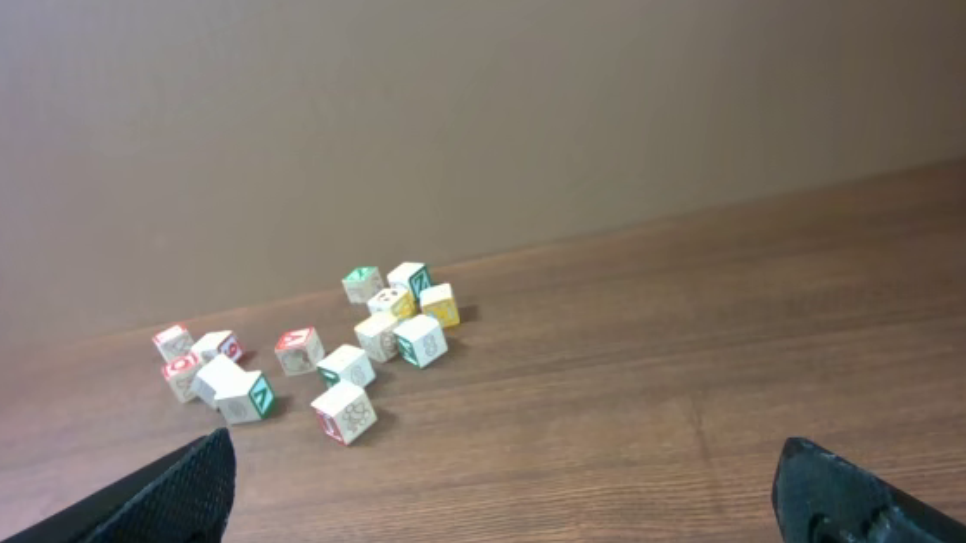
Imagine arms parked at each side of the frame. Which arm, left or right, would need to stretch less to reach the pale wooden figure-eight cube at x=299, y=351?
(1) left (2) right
1

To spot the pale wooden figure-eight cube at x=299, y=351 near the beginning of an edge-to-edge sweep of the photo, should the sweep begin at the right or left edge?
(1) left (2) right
1

